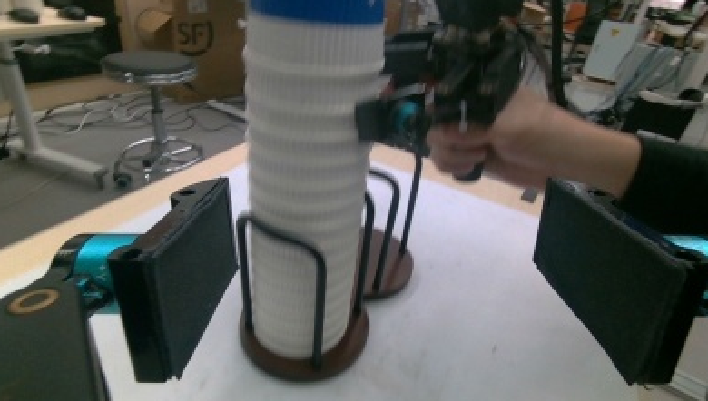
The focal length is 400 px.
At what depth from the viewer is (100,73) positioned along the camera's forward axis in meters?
2.374

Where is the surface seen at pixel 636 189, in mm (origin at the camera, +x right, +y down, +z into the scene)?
(200, -8, 280)

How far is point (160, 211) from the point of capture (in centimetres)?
45.3

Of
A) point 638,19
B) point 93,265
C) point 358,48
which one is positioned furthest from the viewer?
point 638,19

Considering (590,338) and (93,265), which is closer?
(93,265)

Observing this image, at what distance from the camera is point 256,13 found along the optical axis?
0.193 metres

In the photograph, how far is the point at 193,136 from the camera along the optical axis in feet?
6.802

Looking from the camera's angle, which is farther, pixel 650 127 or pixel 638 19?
pixel 638 19

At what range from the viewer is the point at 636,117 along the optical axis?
240.7cm

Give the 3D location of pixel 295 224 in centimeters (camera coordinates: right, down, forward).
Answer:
(-3.6, 1.4, 23.7)

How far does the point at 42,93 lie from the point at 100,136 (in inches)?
22.18

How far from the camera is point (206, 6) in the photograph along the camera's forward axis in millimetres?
2298

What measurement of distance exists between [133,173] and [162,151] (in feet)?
0.505

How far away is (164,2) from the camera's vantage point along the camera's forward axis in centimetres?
247.3

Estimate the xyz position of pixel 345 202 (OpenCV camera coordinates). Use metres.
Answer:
(-0.005, 0.001, 0.238)

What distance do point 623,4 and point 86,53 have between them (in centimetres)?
556.6

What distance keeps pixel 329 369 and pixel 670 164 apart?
282 millimetres

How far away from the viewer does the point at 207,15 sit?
2.331 metres

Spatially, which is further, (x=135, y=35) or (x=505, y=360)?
(x=135, y=35)

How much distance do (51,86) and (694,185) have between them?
2785mm

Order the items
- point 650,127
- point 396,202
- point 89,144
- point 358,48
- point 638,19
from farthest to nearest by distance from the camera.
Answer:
1. point 638,19
2. point 650,127
3. point 89,144
4. point 396,202
5. point 358,48

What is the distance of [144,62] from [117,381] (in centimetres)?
138.1

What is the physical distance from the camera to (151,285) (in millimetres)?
59
